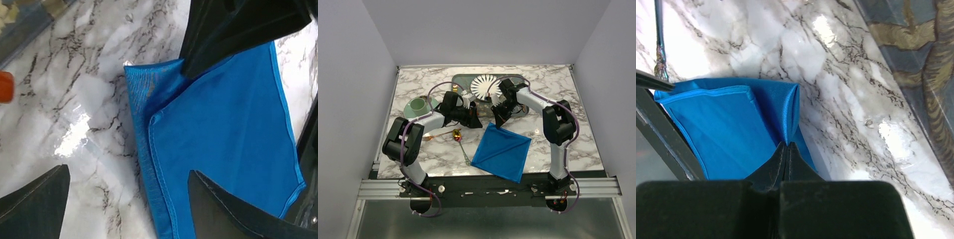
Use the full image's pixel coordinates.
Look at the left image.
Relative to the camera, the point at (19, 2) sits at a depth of 17.2 centimeters.
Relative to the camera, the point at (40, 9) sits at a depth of 18.1 centimeters.
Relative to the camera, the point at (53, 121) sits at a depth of 18.6 centimeters.
